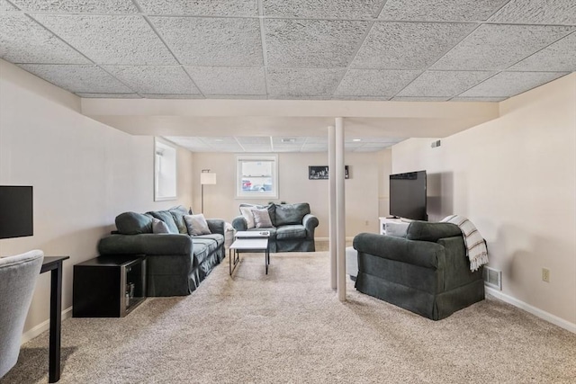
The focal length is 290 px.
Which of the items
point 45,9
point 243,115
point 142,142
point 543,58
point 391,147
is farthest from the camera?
point 391,147

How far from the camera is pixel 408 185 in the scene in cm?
460

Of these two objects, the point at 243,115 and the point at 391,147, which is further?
the point at 391,147

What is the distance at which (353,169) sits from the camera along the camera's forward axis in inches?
279

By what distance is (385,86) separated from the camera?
2.71 meters

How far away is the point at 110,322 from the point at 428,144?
4707 mm

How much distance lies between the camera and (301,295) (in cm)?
329

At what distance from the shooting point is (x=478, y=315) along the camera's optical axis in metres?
2.73

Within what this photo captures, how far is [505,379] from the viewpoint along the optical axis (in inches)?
71.0

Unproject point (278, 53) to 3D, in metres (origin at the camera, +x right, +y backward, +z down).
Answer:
(-0.07, -2.05, -0.97)

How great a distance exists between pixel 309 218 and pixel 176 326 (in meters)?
3.54

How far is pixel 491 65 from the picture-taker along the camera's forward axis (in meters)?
2.24

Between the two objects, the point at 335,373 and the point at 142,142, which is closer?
the point at 335,373

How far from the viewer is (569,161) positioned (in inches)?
96.1

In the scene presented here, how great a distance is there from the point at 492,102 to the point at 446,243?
1663 millimetres

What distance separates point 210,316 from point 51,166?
1.93 meters

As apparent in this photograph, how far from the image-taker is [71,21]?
1658mm

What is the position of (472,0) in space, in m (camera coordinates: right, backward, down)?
(0.94, -1.49, -0.98)

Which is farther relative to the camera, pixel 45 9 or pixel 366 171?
pixel 366 171

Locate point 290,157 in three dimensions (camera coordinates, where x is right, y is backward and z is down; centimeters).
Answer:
(5, -702, -82)

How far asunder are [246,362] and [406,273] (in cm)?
170

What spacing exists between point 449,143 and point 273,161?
3.94 meters

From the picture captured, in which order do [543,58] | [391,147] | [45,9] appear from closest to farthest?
[45,9]
[543,58]
[391,147]
